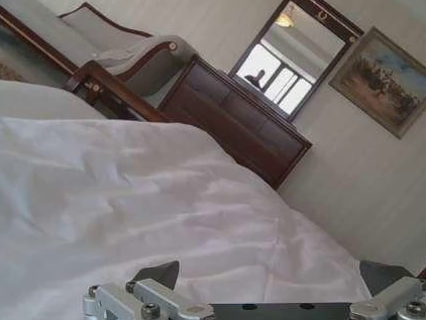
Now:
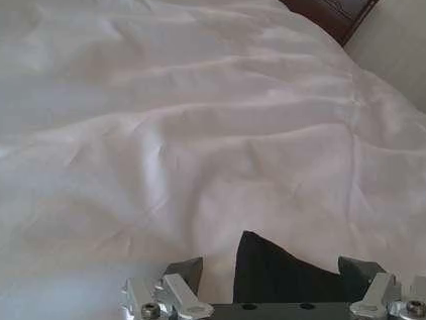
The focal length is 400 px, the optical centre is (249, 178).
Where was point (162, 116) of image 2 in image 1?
[138, 267]
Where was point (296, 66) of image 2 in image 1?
[231, 216]
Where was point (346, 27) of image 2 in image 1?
[283, 168]
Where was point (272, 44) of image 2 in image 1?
[214, 198]
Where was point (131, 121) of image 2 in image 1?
[121, 271]
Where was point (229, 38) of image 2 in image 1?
[182, 199]
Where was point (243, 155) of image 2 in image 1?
[187, 292]
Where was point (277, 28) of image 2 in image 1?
[219, 181]
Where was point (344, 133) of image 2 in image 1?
[261, 273]
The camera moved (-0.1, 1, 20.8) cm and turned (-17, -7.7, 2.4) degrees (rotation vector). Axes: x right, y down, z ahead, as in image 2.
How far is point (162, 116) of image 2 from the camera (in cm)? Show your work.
Match in image 1: (138, 267)
Lens distortion: small
With the camera's turn undone = (138, 267) rotated by (17, 7.7, -2.4) degrees = (197, 149)
Parallax in x = 197 - 162 = 35 px
Pixels from centre = 197 - 249 = -52 px
Depth = (focal length * move right - pixels from centre * move ahead) / parallax = (400 * (-0.1) - (-52) * 20.8) / 35 = (-40 - (-1081.6)) / 35 = 1041.6 / 35 = 29.8 cm
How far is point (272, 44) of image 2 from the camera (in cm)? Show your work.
Match in image 1: (214, 198)
Lens distortion: small
With the camera's turn undone = (214, 198) rotated by (17, 7.7, -2.4) degrees = (266, 78)
Parallax in y = 78 - 44 = 34 px
Pixels from centre = 78 - 178 = -100 px
Depth = (focal length * move down - pixels from centre * move ahead) / parallax = (400 * 1 - (-100) * 20.8) / 34 = (400 - (-2080)) / 34 = 2480 / 34 = 72.9 cm
